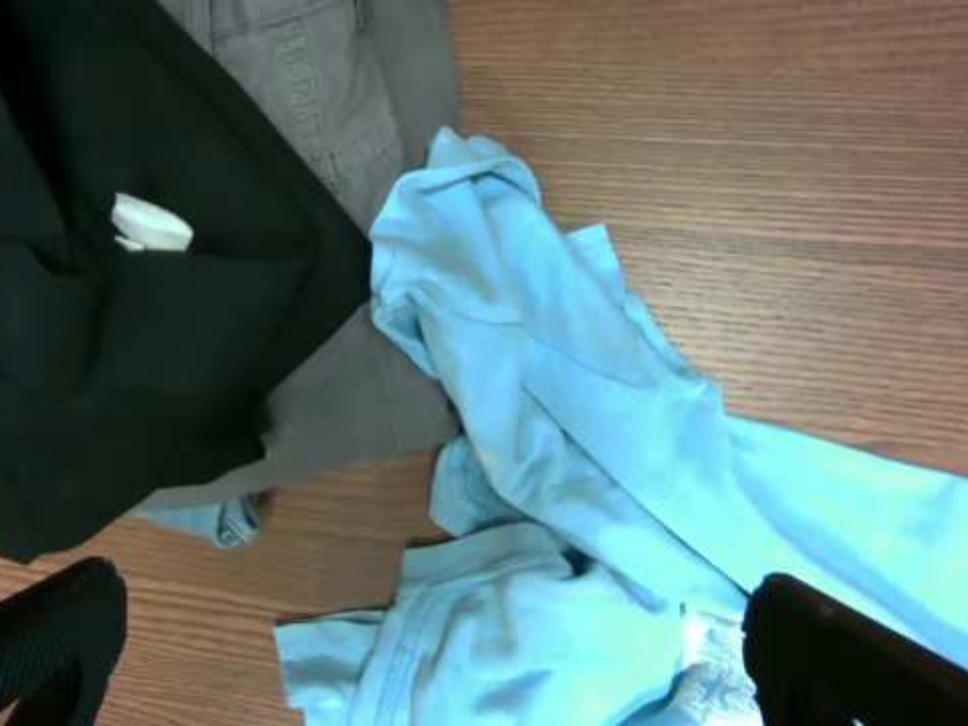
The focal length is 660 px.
### How far to the side of the end effector does the black garment at (63, 364) lie?
14.4 centimeters to the left

### How far to the side of the end effector does the fabric at (704, 501) lie?
12.0 centimeters to the right

### What's the z-distance of the black garment at (63, 364) from the camera?
25.0 centimeters

### Estimate the distance from the camera to the fabric at (704, 501).
29.4 centimeters

